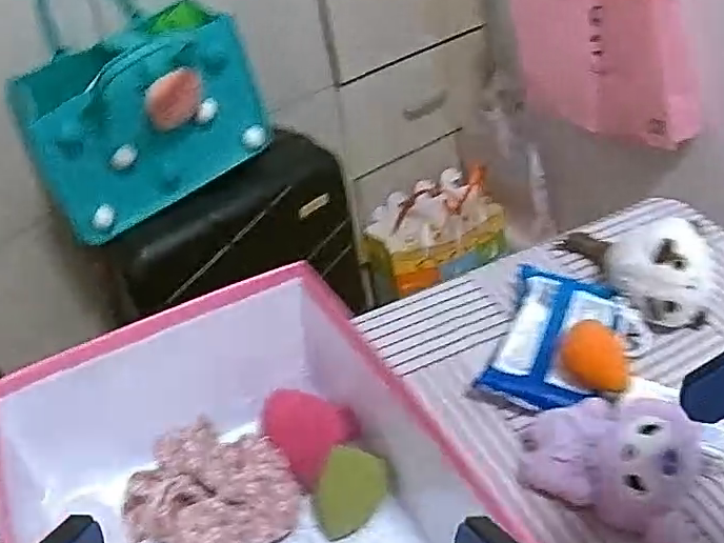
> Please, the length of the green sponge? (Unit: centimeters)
Somewhere around 5cm.
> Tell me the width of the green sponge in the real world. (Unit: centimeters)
Looks like 4cm.
